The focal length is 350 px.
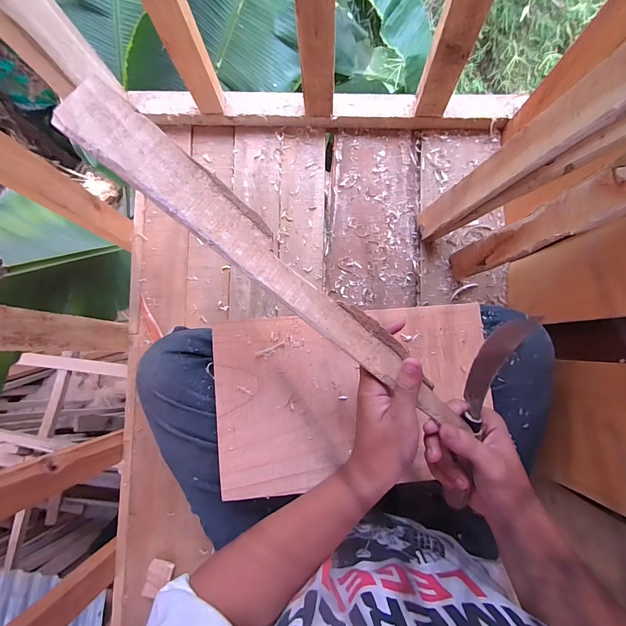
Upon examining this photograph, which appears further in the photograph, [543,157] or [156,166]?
[543,157]

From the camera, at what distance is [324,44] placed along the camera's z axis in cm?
50.8

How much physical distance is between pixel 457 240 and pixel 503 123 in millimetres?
225

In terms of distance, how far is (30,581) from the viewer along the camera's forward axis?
136.2cm

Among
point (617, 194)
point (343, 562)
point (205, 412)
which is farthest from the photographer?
point (205, 412)

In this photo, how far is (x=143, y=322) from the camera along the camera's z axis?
676 mm

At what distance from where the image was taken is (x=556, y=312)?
1.669ft

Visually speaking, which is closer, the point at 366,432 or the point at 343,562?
the point at 366,432

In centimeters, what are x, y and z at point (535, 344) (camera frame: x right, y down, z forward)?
(27.6, 3.9, 43.7)

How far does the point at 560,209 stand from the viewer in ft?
1.325

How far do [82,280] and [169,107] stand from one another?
0.608 meters

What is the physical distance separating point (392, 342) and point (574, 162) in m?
0.283

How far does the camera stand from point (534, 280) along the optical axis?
55.8cm

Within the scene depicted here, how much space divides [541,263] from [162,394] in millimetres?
577

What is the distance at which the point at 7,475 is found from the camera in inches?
17.51

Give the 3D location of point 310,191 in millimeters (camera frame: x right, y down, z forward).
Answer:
(-6, -236, 683)

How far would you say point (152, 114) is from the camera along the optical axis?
0.662 m

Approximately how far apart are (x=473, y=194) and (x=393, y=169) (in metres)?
0.218

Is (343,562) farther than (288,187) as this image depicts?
No

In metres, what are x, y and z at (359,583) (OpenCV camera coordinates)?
(0.042, 0.245, 0.319)

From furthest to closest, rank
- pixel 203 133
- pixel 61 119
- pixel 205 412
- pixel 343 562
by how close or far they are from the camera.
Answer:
pixel 203 133 → pixel 205 412 → pixel 343 562 → pixel 61 119

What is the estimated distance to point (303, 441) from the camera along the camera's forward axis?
0.412 meters

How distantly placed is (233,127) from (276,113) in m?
0.096
